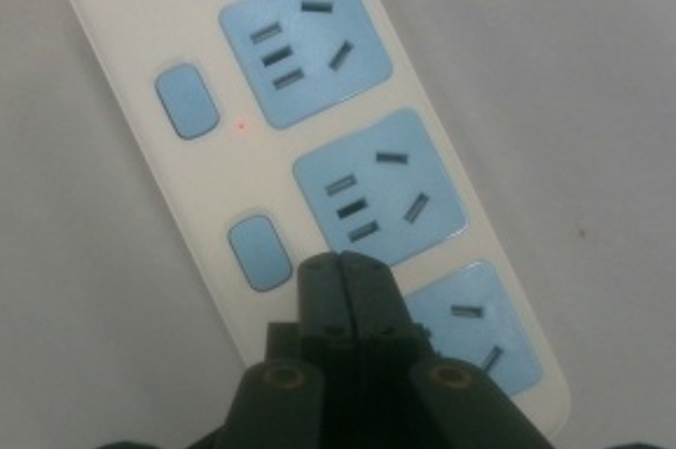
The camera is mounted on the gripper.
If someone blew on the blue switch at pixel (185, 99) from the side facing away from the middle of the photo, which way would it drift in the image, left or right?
right

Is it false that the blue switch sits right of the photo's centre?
yes

